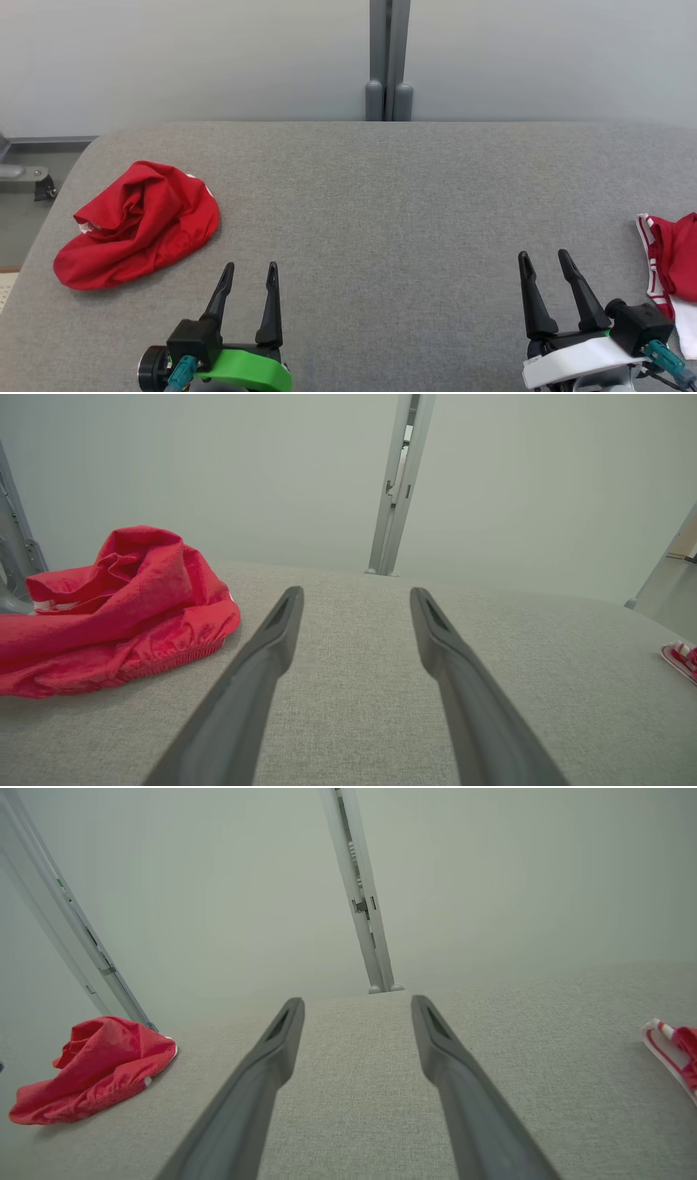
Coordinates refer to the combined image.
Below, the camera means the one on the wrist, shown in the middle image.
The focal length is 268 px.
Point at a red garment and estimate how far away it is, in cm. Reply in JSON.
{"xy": [109, 611], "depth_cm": 20.0}
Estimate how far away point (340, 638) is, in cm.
31.6
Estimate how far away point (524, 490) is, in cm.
73.9
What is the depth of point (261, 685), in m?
0.068
